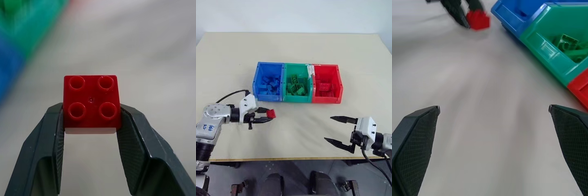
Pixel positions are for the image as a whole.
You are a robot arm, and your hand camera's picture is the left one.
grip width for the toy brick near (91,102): 3.2 cm
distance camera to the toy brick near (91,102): 9.1 cm
